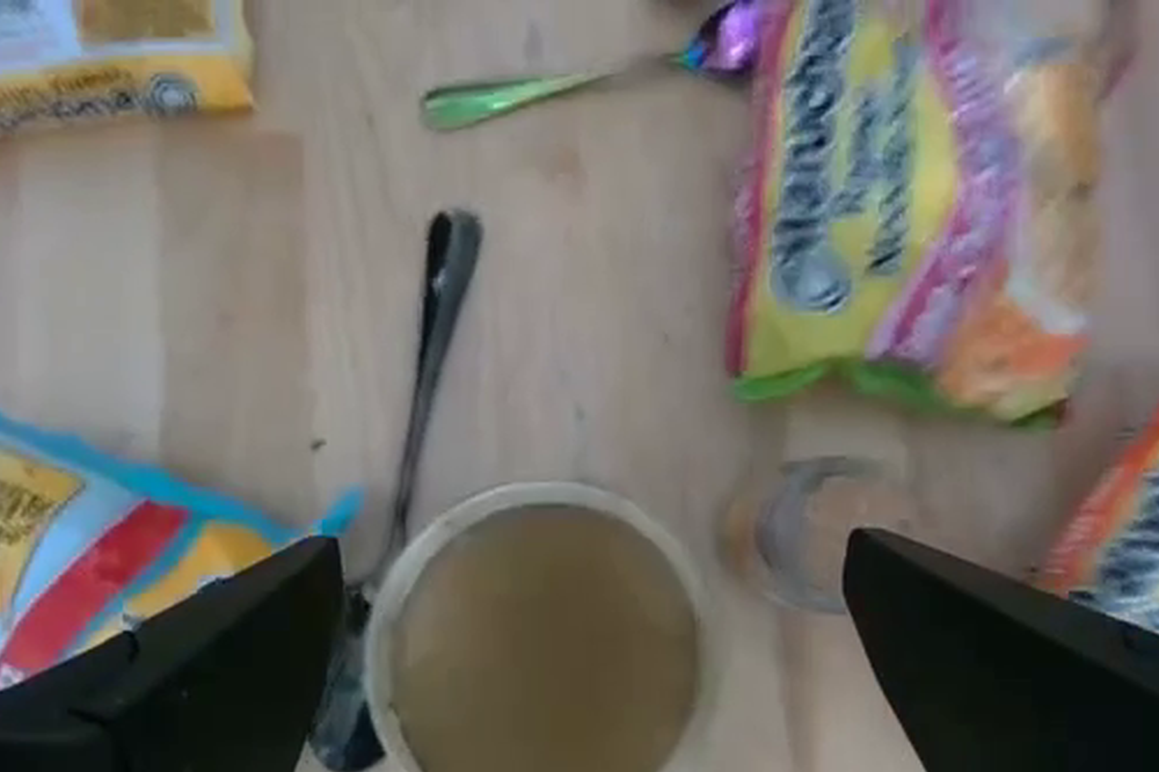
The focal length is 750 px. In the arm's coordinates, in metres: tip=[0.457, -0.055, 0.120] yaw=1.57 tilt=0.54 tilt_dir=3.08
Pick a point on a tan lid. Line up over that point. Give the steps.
Tan lid: pixel (543, 650)
Going straight down, the gripper lands at: (577, 558)
Gap right in the picture ≈ -0.006 m
Gap up in the picture ≈ -0.014 m
Picture right, in the arm's axes = (cos(yaw), sin(yaw)) = (cos(1.57), sin(1.57)) = (0.001, 1.000)
Picture up, in the arm's axes = (-sin(yaw), cos(yaw)) = (-1.000, 0.001)
Move = gap right * picture right + gap up * picture up = -0.006 * (0.001, 1.000) + (-0.014) * (-1.000, 0.001) = (0.014, -0.006) m
New position = tip + move = (0.457, -0.055) + (0.014, -0.006) = (0.471, -0.061) m
Distance to move = sqrt(0.014^2 + (-0.006)^2) = 0.015 m
Already lined up (within 0.02 m)? 0.015 < 0.02, so yes
